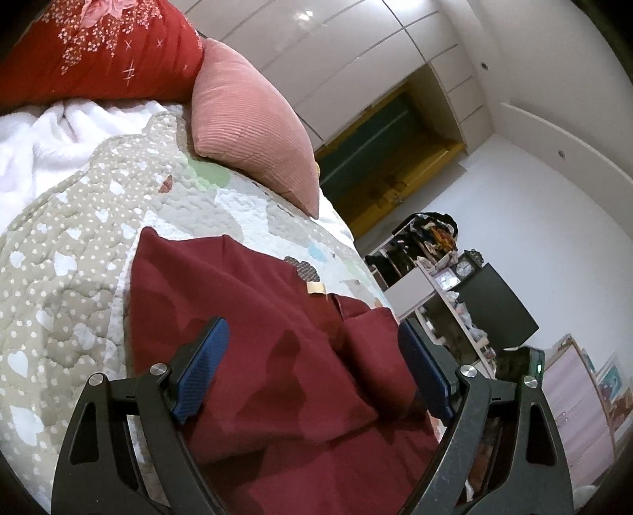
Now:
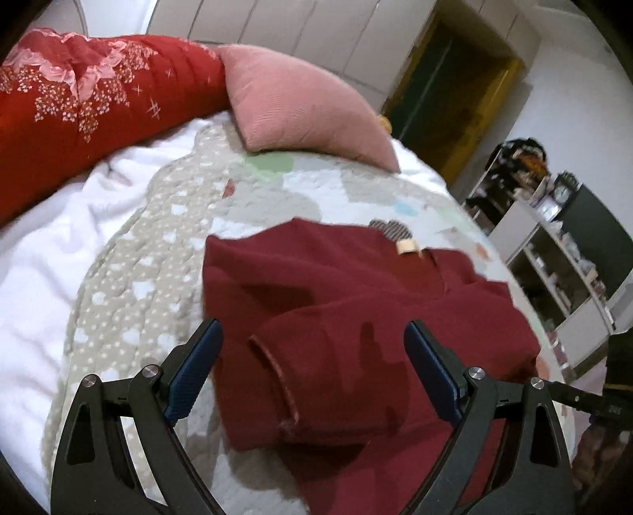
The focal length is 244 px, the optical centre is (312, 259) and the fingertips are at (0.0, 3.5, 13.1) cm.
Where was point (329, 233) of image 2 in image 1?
[252, 258]
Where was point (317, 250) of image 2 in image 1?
[239, 271]
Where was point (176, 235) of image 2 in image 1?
[108, 215]
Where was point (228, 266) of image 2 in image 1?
[162, 264]
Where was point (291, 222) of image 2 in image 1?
[221, 238]
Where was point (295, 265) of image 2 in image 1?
[228, 280]
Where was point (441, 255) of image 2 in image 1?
[345, 302]
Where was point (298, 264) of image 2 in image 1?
[230, 281]
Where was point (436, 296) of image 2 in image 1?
[338, 339]
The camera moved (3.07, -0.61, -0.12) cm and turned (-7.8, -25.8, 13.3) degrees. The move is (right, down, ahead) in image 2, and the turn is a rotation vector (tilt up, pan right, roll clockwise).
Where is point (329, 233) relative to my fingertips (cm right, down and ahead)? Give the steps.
Same point in image 1: (252, 258)
Lens distortion: small
Corrected for the turn = (252, 258) rotated by (7.8, 25.8, -13.3) degrees = (360, 225)
Shift in x = 360 − 329 = 31 px
Pixels from centre = 360 − 312 = 48 px
Depth = (focal length × move right − pixels from centre × move ahead) ÷ shift = (244 × 3.07 − 48 × (-0.12)) ÷ 31 = (749.08 − (-5.76)) ÷ 31 = 754.84 ÷ 31 = 24.3 cm
Right of the camera = (x − centre x) × depth ÷ focal length = (329 − 312) × 24.3 ÷ 244 = 1.7 cm
Down from the camera = (y − centre y) × depth ÷ focal length = (233 − 259) × 24.3 ÷ 244 = -2.6 cm
From the fingertips = (right, down, depth) − fingertips = (1.7, -2.6, 24.3) − (0.0, 3.5, 13.1) = (1.7, -6.1, 11.2) cm
Between the fingers? no
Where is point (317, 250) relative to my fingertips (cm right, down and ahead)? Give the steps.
Same point in image 1: (239, 271)
Lens distortion: small
Corrected for the turn = (239, 271) rotated by (7.8, 25.8, -13.3) degrees = (351, 241)
Shift in x = 351 − 317 = 34 px
Pixels from centre = 351 − 312 = 39 px
Depth = (focal length × move right − pixels from centre × move ahead) ÷ shift = (244 × 3.07 − 39 × (-0.12)) ÷ 34 = (749.08 − (-4.68)) ÷ 34 = 753.76 ÷ 34 = 22.2 cm
Right of the camera = (x − centre x) × depth ÷ focal length = (317 − 312) × 22.2 ÷ 244 = 0.5 cm
Down from the camera = (y − centre y) × depth ÷ focal length = (250 − 259) × 22.2 ÷ 244 = -0.8 cm
From the fingertips = (right, down, depth) − fingertips = (0.5, -0.8, 22.2) − (0.0, 3.5, 13.1) = (0.5, -4.3, 9.1) cm
Between the fingers? no
